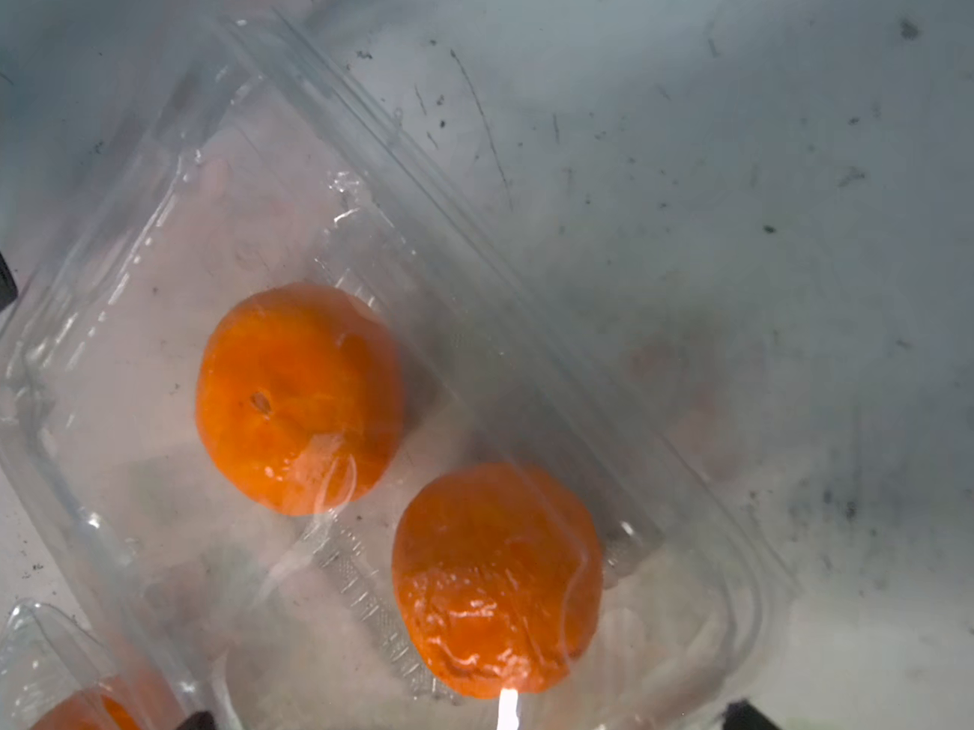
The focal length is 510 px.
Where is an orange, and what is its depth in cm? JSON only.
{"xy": [297, 391], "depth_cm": 13.4}
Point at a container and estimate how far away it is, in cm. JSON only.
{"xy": [273, 185], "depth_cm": 19.0}
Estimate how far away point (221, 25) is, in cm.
19.5
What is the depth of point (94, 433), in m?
0.23
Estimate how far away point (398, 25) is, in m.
0.17
